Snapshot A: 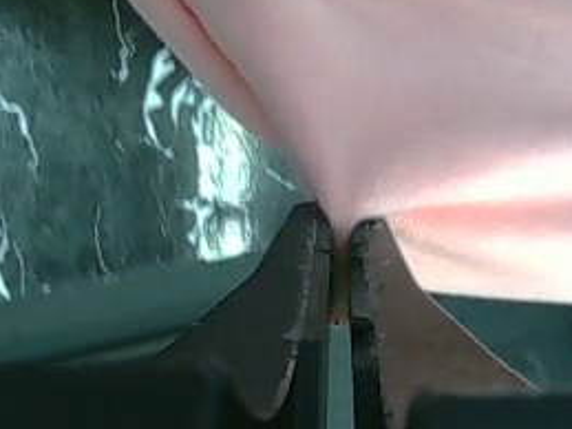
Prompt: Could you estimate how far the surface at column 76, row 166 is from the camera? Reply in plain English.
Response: The depth at the surface at column 76, row 166 is 12.2 in.

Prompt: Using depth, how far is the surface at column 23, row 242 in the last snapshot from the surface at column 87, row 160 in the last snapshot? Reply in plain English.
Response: The Euclidean distance from the surface at column 23, row 242 in the last snapshot to the surface at column 87, row 160 in the last snapshot measures 1.4 in.

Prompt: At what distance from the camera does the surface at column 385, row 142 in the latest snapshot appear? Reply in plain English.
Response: The range from the camera to the surface at column 385, row 142 in the latest snapshot is 6.3 in.

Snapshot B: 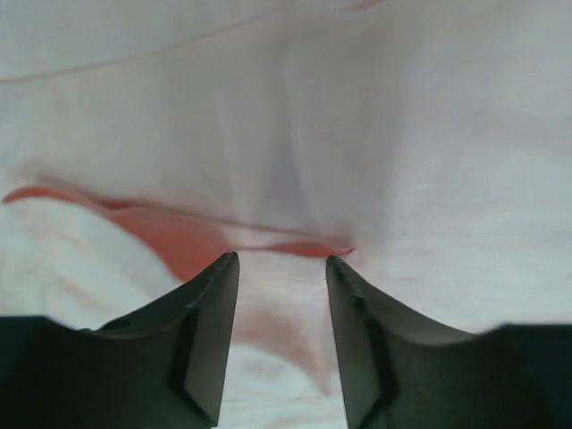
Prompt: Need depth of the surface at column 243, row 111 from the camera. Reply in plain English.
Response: Seen from the camera, the surface at column 243, row 111 lies at a depth of 5.5 in.

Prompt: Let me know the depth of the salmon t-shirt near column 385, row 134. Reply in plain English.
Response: Along the camera's viewing axis, the salmon t-shirt near column 385, row 134 is 5.3 in out.

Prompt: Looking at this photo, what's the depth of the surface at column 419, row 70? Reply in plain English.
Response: The depth at the surface at column 419, row 70 is 4.7 in.

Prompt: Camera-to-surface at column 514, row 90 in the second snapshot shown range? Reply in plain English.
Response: Relative to the camera, the surface at column 514, row 90 in the second snapshot shown sits at a depth of 4.6 in.

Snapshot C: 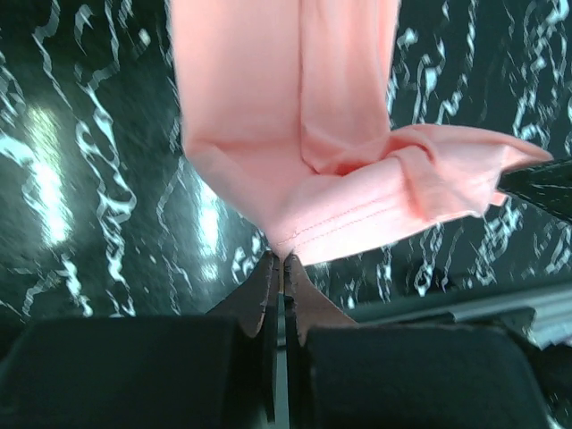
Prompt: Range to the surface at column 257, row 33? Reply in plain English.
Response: In this image, the depth of the surface at column 257, row 33 is roughly 10.8 in.

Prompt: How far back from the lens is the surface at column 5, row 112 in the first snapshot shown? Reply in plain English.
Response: The surface at column 5, row 112 in the first snapshot shown sits 11.4 in from the camera.

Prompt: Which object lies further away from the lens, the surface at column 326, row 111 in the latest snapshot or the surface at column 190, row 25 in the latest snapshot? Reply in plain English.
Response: When the surface at column 326, row 111 in the latest snapshot and the surface at column 190, row 25 in the latest snapshot are compared by camera distance, the farther is the surface at column 326, row 111 in the latest snapshot.

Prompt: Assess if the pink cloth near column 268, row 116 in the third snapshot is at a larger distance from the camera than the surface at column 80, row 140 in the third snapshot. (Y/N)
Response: Y

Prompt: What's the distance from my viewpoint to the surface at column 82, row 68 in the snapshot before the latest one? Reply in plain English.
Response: The surface at column 82, row 68 in the snapshot before the latest one is at a depth of 5.6 in.

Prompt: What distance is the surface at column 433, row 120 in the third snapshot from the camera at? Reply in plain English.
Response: The camera sees the surface at column 433, row 120 in the third snapshot at a depth of 14.4 in.

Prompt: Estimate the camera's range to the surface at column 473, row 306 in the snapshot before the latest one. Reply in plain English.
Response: The depth at the surface at column 473, row 306 in the snapshot before the latest one is 6.6 in.

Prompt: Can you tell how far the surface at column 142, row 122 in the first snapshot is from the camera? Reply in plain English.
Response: The surface at column 142, row 122 in the first snapshot has a depth from the camera of 12.5 in.

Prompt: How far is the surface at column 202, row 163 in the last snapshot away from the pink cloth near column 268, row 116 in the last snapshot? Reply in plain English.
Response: Between the surface at column 202, row 163 in the last snapshot and the pink cloth near column 268, row 116 in the last snapshot, the distance is 2.8 in.

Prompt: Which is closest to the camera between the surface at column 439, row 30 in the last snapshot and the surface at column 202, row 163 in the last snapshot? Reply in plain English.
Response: Of the surface at column 202, row 163 in the last snapshot and the surface at column 439, row 30 in the last snapshot, the one nearer the lens is the surface at column 202, row 163 in the last snapshot.

